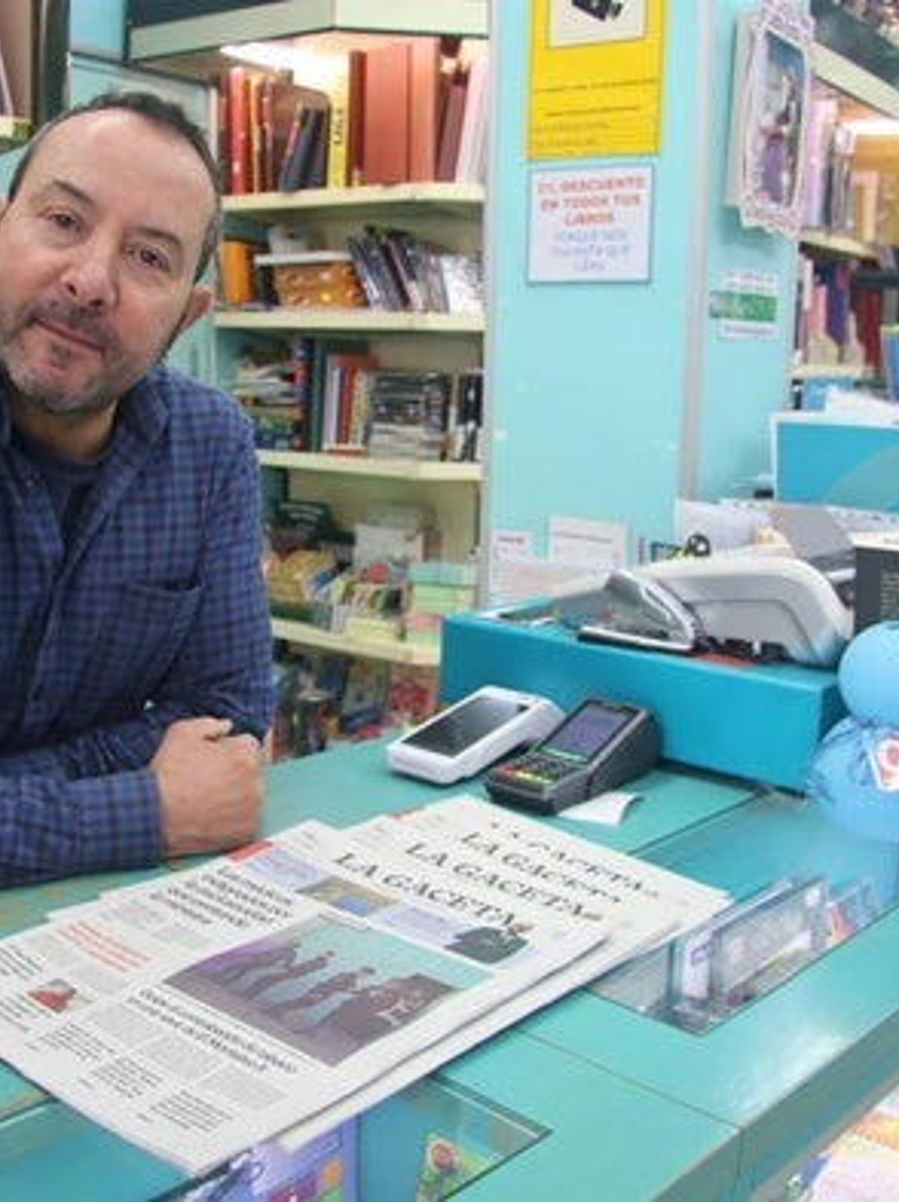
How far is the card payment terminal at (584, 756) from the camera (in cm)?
142.4
